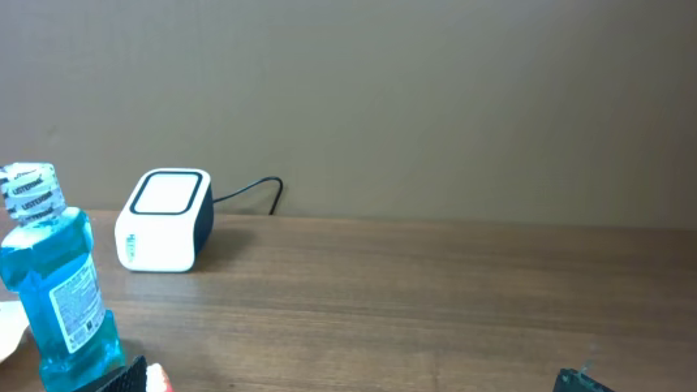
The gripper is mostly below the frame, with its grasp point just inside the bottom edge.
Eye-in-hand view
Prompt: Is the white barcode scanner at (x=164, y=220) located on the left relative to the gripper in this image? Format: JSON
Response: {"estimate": true}

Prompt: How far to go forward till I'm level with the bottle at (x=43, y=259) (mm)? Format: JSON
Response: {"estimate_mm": 169}

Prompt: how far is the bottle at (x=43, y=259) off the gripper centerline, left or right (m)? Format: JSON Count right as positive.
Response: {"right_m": -0.200}

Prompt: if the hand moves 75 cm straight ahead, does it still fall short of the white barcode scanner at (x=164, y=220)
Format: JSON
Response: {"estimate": false}

